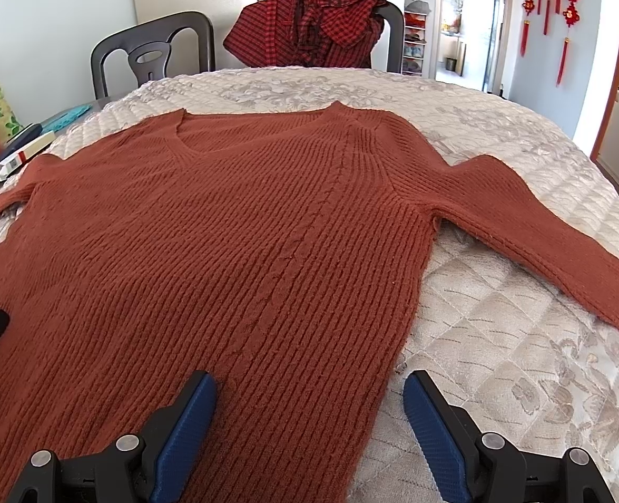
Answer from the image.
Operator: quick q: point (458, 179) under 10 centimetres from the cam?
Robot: Nope.
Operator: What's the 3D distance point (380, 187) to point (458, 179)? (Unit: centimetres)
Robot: About 5.1 centimetres, straight-line.
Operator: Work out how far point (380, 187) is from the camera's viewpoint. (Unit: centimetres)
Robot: Somewhere near 18.4 centimetres.
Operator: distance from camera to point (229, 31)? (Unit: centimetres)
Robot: It's 71.2 centimetres away.
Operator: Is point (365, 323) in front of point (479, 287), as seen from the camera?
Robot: Yep.
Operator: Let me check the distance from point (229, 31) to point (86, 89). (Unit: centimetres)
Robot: Close to 48.1 centimetres.
